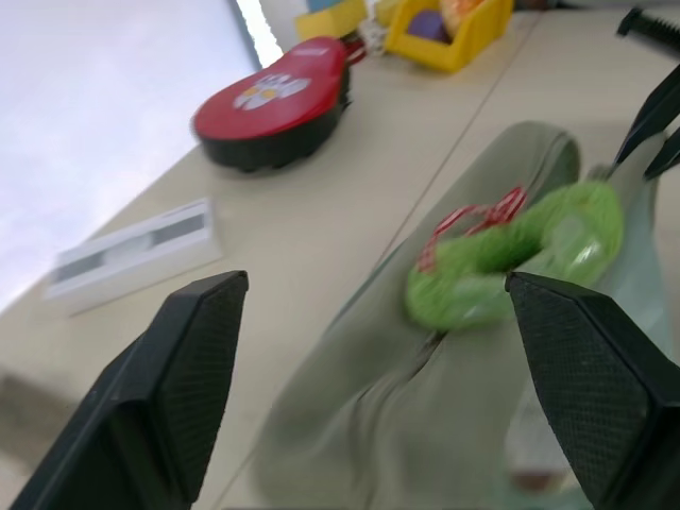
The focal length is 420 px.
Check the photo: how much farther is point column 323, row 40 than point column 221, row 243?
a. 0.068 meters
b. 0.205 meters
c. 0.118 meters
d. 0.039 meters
c
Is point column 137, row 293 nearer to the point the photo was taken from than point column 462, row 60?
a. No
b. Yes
b
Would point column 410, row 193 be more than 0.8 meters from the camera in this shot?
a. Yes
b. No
b
